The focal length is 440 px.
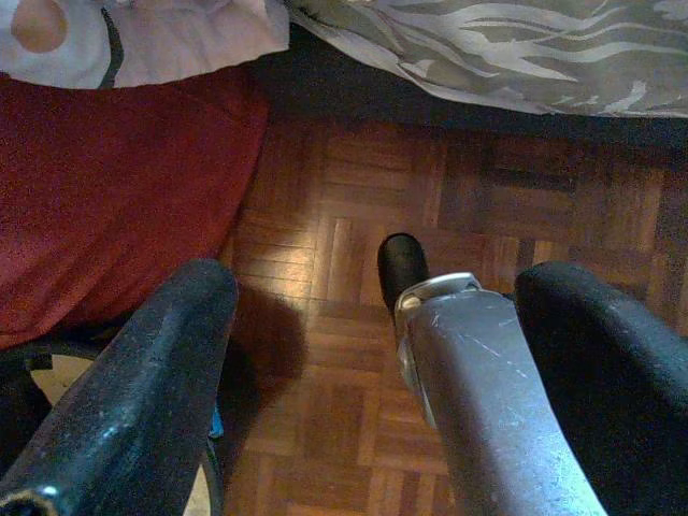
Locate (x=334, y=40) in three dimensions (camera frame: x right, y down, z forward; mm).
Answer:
(-8, -187, 367)

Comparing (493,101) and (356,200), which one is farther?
(356,200)

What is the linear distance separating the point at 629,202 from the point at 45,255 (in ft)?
2.365

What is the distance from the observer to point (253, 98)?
0.544 meters

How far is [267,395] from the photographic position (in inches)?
26.01

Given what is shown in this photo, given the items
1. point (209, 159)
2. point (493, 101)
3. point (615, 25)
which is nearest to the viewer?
point (615, 25)

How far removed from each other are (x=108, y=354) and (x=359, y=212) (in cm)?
58.9

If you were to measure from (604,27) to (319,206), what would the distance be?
426 millimetres

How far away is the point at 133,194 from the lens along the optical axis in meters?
0.398

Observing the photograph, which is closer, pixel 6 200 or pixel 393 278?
pixel 6 200

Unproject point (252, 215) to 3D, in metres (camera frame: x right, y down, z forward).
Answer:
(-0.138, -0.064, 0.647)

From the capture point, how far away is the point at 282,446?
0.665 meters

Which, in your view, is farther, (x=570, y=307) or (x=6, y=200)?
(x=6, y=200)

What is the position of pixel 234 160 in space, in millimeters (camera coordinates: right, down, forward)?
(-143, -127, 562)

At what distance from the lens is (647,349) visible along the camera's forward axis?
0.065 metres

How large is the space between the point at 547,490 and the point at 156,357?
0.101 m

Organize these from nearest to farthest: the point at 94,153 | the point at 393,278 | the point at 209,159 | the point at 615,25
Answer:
1. the point at 615,25
2. the point at 94,153
3. the point at 209,159
4. the point at 393,278

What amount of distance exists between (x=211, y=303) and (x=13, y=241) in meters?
0.304

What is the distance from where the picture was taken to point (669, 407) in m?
0.059

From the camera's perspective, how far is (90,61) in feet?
0.825

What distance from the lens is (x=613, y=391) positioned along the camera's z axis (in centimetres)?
6.9

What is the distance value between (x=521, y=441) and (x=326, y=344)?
21.56 inches

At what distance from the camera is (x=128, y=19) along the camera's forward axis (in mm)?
260
